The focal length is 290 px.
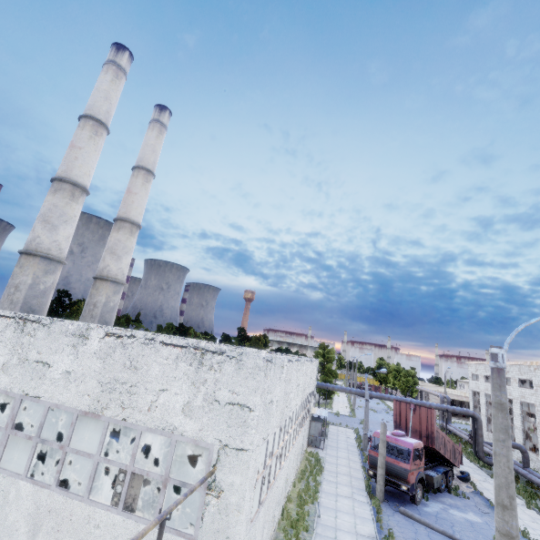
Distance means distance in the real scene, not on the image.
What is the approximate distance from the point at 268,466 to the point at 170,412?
462cm

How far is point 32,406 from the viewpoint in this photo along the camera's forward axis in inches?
661

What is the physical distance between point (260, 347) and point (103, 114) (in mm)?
31629

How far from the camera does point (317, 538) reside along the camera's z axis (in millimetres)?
14092

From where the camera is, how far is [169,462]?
917 cm

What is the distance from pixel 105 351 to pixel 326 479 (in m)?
18.8

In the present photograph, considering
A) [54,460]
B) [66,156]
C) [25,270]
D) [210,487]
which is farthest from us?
[66,156]

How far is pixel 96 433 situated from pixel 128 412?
25.7 feet

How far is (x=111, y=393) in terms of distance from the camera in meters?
10.2

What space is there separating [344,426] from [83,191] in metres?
39.4

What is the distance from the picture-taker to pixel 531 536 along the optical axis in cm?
1756

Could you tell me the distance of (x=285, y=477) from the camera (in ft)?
51.7

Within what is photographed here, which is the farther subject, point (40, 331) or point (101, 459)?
point (40, 331)

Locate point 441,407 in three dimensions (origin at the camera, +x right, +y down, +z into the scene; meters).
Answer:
(17.86, 14.38, 30.64)

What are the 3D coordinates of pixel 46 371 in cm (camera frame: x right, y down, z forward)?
(-839, 384, 1103)

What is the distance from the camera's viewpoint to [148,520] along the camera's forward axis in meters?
8.85

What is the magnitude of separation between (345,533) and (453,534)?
6.14 meters

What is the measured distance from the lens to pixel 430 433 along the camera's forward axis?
2170 cm

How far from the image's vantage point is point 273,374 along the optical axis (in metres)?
10.7

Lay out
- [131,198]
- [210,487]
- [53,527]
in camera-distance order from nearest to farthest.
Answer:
[210,487], [53,527], [131,198]

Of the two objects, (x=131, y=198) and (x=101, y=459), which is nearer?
(x=101, y=459)

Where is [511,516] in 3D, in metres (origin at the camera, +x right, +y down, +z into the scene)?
(4.30, 4.41, 5.27)

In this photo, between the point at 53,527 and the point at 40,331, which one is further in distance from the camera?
the point at 40,331
